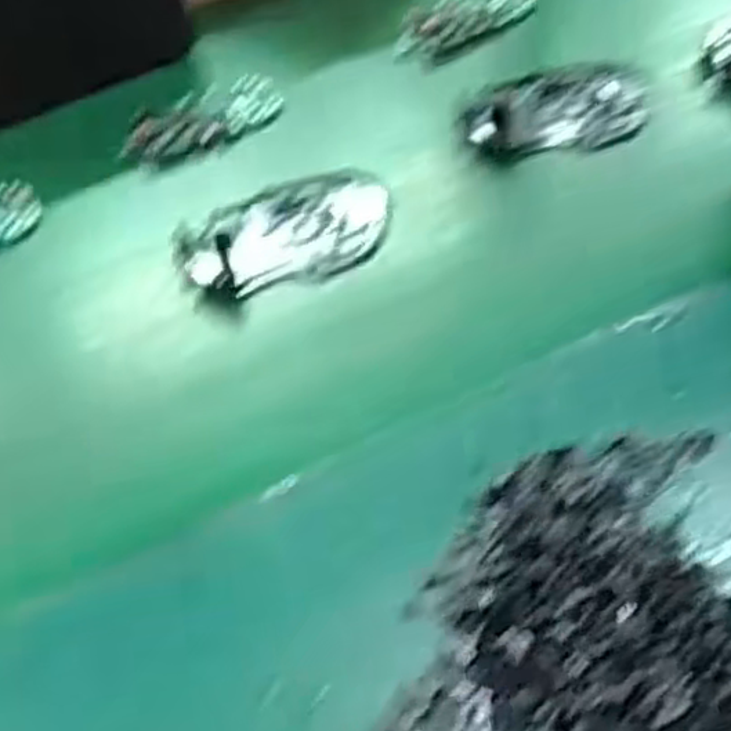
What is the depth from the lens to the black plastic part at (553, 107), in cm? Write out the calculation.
Edge pixels: (457, 125), (647, 100)
True size parallel to the image plane ≈ 11.4 cm
Size in pixels = √((647 - 457)² + (125 - 100)²) = 192 px
Focal length ≈ 960 px
Distance = focal length × true size / size in pixels = 960 × 11.4 / 192 = 57.0 cm
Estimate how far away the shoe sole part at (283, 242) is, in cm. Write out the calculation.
Edge pixels: (174, 263), (393, 208)
True size parallel to the image plane ≈ 12.4 cm
Size in pixels = √((393 - 174)² + (263 - 208)²) = 226 px
Distance = focal length × true size / size in pixels = 960 × 12.4 / 226 = 52.7 cm
